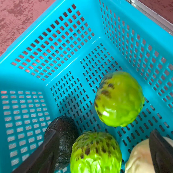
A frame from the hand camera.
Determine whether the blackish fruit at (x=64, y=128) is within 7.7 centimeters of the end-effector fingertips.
No.
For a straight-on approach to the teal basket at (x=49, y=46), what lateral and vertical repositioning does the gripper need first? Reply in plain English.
The lateral and vertical move bringing the gripper in line with the teal basket at (x=49, y=46) is 10.9 centimeters left and 3.1 centimeters up.
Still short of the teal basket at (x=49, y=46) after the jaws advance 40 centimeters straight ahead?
No.
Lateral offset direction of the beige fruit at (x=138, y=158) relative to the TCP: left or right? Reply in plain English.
From the hand's current position, the beige fruit at (x=138, y=158) is to the right.
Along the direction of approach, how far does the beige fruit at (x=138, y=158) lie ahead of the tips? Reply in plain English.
The fingertips would draw even with the beige fruit at (x=138, y=158) after a forward move of 1.5 centimeters.
